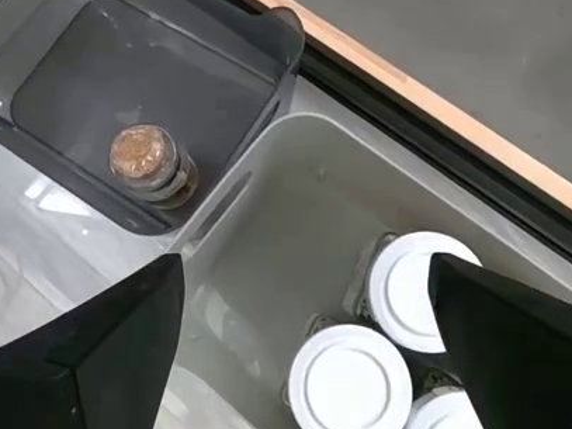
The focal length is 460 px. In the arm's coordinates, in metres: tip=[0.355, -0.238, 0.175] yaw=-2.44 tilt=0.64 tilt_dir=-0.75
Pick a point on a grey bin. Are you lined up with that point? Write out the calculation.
Grey bin: at (35, 37)
Going straight down, the gripper lands at: (312, 304)
Error right in the image ≈ -0.204 m
Error up in the image ≈ 0.194 m
Image right, in the arm's axes = (cos(yaw), sin(yaw)) = (cos(-2.44), sin(-2.44)) = (-0.764, -0.645)
Image up, in the arm's axes = (-sin(yaw), cos(yaw)) = (0.645, -0.764)
Move = error right × image right + error up × image up = -0.204 × (-0.764, -0.645) + 0.194 × (0.645, -0.764) = (0.281, -0.017) m
Target = tip + move = (0.355, -0.238) + (0.281, -0.017) = (0.636, -0.255) m
Distance to move = √(0.281² + (-0.017)²) = 0.282 m
Lined up (within 0.02 m)? 0.282 ≥ 0.02, so no
